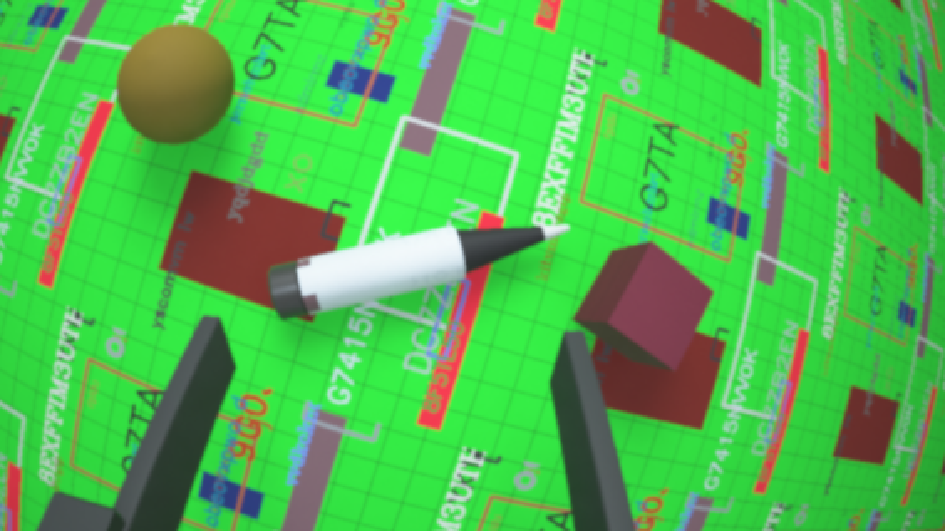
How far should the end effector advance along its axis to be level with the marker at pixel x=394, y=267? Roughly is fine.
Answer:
1 inch
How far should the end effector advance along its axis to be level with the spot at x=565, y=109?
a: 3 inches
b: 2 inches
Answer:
a
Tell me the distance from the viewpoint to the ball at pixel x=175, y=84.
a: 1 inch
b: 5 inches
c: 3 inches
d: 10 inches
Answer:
b
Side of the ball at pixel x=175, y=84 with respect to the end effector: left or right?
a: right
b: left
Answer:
b
